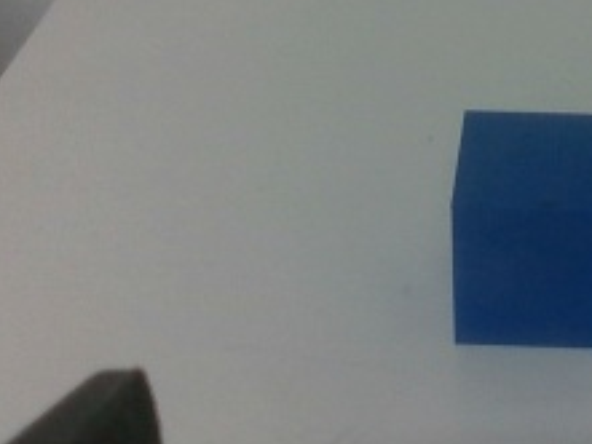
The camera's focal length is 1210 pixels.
Measure the straight-line distance from the surface at (97,188) to the surface at (462,164).
Answer: 6.2in
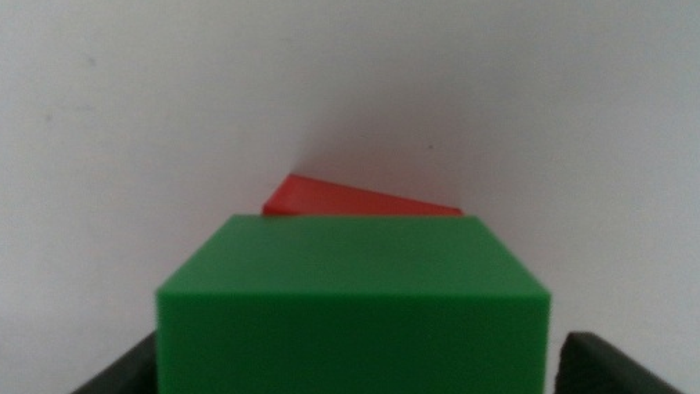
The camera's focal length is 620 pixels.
Measure the straight-line distance from the surface at (590,241) to the surface at (418,154).
Answer: 2.1in
